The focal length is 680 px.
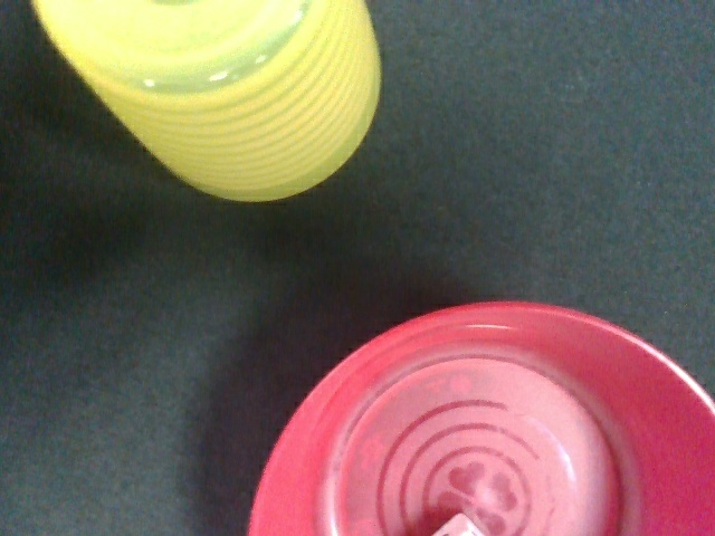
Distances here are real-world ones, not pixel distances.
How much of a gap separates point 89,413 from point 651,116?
0.188 meters

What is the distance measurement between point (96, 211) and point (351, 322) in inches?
3.27

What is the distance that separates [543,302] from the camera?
0.665 feet

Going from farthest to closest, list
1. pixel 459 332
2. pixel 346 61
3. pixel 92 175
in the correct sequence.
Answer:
pixel 92 175, pixel 459 332, pixel 346 61

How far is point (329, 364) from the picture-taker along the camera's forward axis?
0.203 metres

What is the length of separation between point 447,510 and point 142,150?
0.455 ft

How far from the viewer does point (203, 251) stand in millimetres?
204

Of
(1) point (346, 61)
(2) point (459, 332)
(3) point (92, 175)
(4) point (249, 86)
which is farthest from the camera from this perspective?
(3) point (92, 175)

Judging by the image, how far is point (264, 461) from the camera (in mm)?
203

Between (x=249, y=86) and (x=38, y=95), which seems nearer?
(x=249, y=86)

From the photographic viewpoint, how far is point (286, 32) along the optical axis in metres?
0.126

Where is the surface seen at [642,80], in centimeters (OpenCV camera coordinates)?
(8.4, -5.6, 20.3)

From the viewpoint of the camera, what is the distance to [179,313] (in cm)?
20.4

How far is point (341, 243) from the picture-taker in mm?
204

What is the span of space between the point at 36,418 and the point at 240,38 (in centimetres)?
13.9

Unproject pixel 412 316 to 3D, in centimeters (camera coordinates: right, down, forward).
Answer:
(1.6, 1.4, 20.3)

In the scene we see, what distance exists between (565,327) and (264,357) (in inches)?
3.50

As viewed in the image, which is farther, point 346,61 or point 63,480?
point 63,480

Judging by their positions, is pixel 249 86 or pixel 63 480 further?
pixel 63 480

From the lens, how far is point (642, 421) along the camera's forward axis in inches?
7.14

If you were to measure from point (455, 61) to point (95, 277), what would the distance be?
0.125 metres

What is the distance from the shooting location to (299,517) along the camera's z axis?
0.182 meters

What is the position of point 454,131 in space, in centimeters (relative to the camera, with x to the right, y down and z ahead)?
(2.9, -4.1, 20.4)
